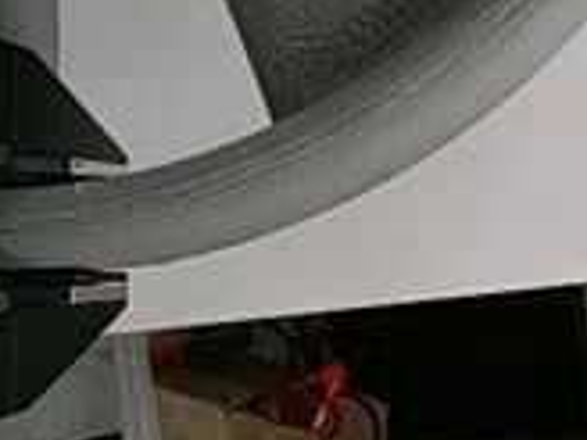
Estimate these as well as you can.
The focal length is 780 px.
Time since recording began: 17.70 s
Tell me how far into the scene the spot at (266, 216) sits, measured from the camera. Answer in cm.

about 12.9 cm

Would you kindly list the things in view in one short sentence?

In view are two gripper jaws, a curved grey rim with a dark textured part, a white surface, a cardboard box and something red.

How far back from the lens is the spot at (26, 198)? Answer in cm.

about 13.1 cm

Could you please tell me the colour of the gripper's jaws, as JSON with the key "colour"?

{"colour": "black"}

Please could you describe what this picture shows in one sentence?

A gripper's two jaws are on either side of a curved grey rim over a white surface, with a cardboard box and a red item in a dark area below.

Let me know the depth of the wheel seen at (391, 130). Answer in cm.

about 12.0 cm

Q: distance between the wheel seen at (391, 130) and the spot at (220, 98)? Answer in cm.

about 33.1 cm

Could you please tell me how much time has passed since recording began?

17.70 s

